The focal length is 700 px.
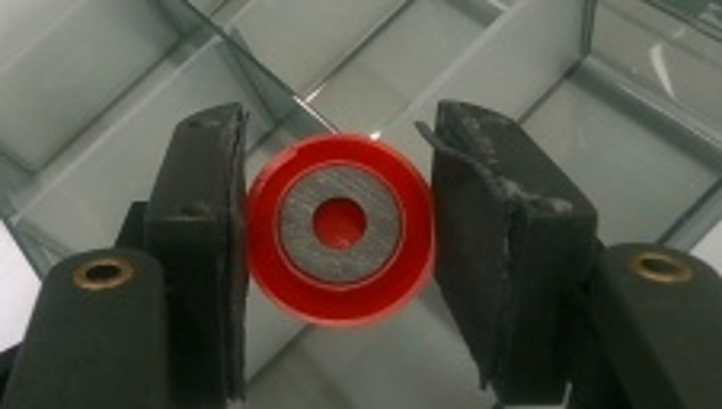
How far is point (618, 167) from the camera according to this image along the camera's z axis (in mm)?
166

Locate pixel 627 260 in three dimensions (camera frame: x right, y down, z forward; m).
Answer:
(0.028, 0.006, 0.076)

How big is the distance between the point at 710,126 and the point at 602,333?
112mm

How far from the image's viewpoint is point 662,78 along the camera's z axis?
6.74 inches

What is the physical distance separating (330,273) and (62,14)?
0.127m

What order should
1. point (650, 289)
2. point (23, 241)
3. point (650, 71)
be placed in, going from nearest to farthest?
1. point (650, 289)
2. point (23, 241)
3. point (650, 71)

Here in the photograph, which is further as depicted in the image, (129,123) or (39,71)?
(39,71)

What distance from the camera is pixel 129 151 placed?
0.157m

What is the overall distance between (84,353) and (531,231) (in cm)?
4.5

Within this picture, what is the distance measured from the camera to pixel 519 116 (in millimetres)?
173

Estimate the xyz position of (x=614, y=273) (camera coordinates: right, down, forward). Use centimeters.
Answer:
(2.5, 0.7, 7.4)

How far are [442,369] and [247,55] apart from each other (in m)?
0.081

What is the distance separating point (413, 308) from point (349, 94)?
0.062m

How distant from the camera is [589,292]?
3.01 inches

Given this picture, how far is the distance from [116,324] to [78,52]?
14.6 centimetres

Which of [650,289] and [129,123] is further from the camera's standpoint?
[129,123]

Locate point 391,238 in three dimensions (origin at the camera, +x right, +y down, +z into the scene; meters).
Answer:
(0.004, 0.004, 0.093)

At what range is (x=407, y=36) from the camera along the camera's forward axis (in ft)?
0.632

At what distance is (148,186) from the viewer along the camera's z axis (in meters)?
0.168

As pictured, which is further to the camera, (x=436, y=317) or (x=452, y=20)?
(x=452, y=20)

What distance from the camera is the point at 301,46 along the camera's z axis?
17.6 centimetres

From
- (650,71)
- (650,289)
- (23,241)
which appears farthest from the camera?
(650,71)

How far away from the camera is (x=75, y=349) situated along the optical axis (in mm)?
59
